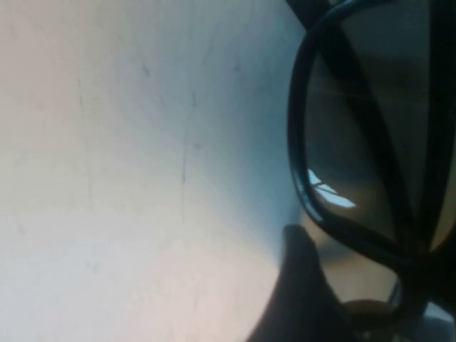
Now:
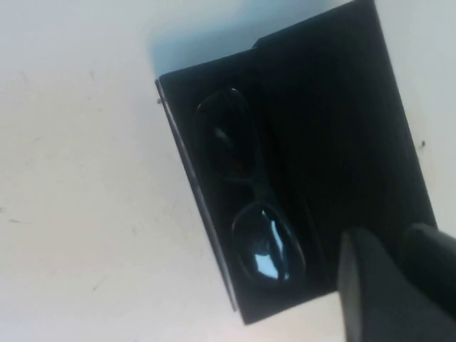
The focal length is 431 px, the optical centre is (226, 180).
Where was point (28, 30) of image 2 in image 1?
out of view
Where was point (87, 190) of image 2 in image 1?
out of view
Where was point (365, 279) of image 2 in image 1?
on the gripper
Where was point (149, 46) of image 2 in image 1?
out of view
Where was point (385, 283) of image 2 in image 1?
on the gripper
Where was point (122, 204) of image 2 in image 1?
out of view
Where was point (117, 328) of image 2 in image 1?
out of view
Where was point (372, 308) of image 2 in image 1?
on the gripper
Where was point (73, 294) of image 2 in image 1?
out of view
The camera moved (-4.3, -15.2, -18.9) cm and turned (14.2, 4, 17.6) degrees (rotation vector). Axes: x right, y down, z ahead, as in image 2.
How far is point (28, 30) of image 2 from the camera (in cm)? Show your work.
Match in image 1: out of view, so can't triangulate
Depth ≈ 30.1 cm
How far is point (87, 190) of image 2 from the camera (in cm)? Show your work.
Match in image 1: out of view, so can't triangulate
Depth ≈ 30.6 cm
